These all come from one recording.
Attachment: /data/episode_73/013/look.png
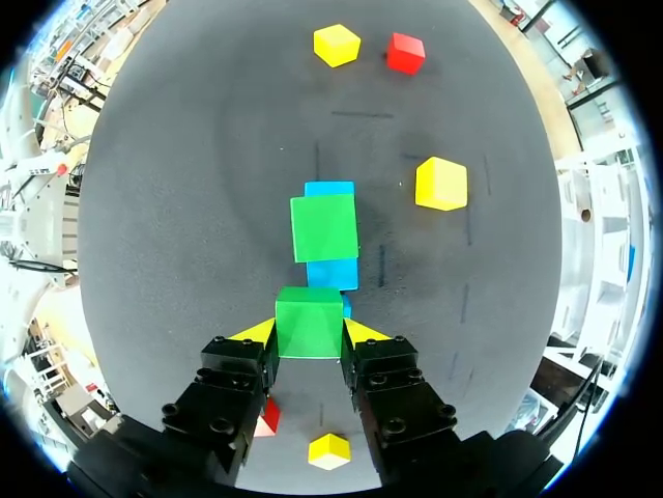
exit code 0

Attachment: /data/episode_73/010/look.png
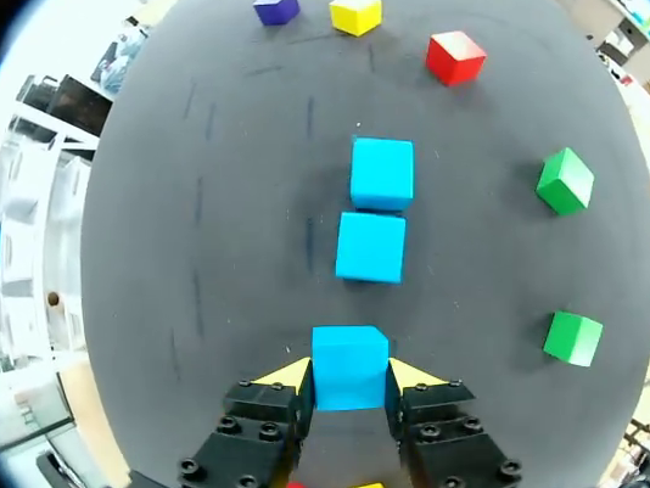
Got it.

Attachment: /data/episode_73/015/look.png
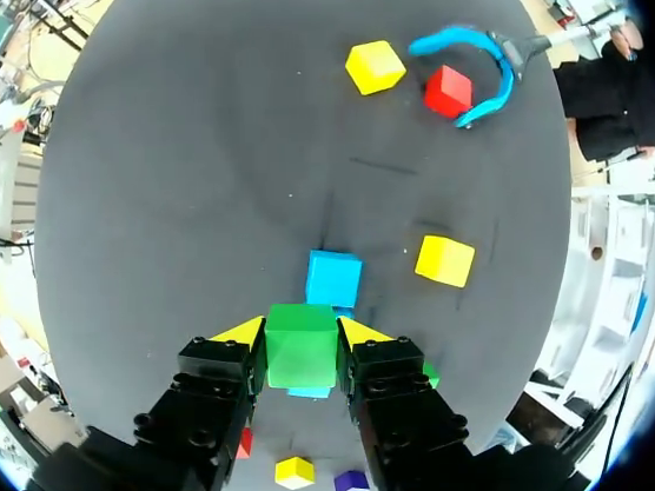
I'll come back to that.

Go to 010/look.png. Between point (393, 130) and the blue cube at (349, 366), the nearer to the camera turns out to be the blue cube at (349, 366).
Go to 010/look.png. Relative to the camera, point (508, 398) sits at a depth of 11.6 cm.
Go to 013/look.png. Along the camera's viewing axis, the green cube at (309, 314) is 10.0 cm out.
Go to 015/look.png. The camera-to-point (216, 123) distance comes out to 15.5 cm.
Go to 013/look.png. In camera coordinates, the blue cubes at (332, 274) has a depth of 12.8 cm.
